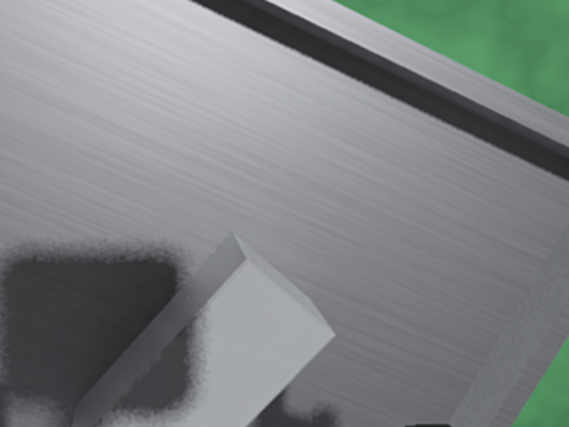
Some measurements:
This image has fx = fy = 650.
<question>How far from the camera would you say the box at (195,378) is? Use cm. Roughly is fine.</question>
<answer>16 cm.</answer>
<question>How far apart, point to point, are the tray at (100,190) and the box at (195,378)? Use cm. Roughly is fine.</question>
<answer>6 cm.</answer>
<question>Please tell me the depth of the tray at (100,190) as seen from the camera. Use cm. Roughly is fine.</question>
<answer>17 cm.</answer>
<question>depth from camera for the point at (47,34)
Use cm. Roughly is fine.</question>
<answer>16 cm.</answer>
